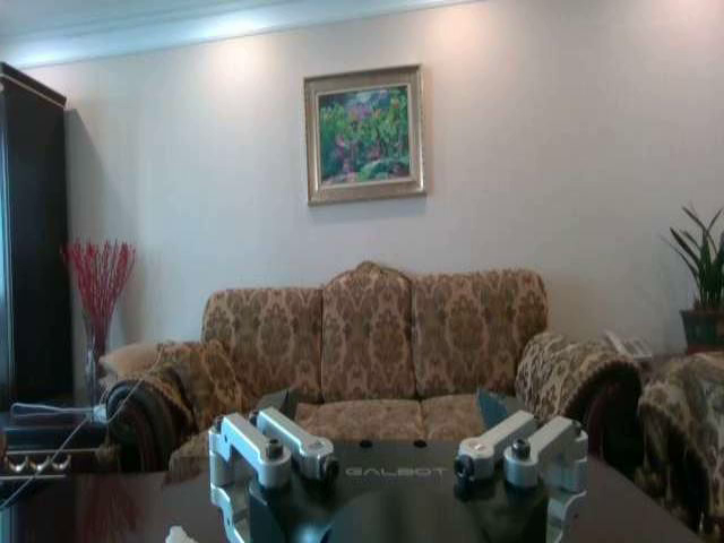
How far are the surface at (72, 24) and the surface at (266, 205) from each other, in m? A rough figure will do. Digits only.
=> 1.7
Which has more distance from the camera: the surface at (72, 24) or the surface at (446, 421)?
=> surface at (72, 24)
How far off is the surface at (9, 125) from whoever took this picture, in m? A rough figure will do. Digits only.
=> 2.2
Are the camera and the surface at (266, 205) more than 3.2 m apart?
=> No.
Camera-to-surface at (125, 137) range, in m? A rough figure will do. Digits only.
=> 2.6
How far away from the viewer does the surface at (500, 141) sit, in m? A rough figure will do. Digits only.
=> 2.3
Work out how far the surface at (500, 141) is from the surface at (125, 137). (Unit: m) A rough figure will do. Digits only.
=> 2.6
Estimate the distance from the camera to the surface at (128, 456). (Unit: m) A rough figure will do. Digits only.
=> 1.6
